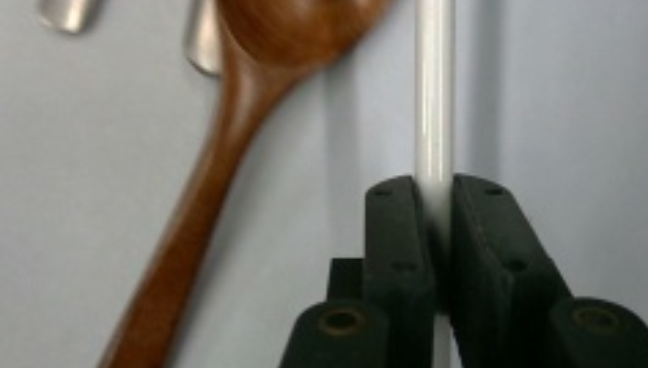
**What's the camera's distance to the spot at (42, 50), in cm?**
Maybe 15.1 centimeters.

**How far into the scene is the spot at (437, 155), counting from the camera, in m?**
Roughly 0.098 meters.

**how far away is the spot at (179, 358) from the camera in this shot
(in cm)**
The spot at (179, 358) sits about 14.7 centimeters away.

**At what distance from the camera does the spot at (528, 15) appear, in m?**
Approximately 0.134 meters.

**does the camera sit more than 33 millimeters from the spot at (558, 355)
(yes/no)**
Yes.

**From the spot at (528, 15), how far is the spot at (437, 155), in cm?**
About 5.7 centimeters, straight-line.

